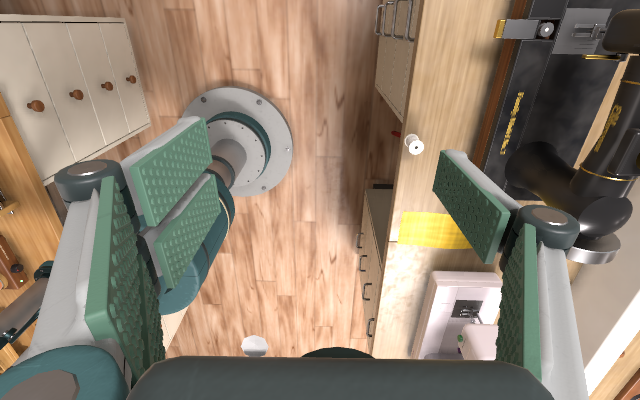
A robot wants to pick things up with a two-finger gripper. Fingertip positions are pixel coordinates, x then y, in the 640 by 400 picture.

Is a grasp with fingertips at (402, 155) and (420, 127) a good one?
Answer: Yes

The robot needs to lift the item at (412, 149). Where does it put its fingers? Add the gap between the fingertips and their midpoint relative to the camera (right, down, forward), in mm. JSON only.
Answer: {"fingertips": [[403, 149], [423, 135]], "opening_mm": 49, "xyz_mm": [195, -120, 661]}

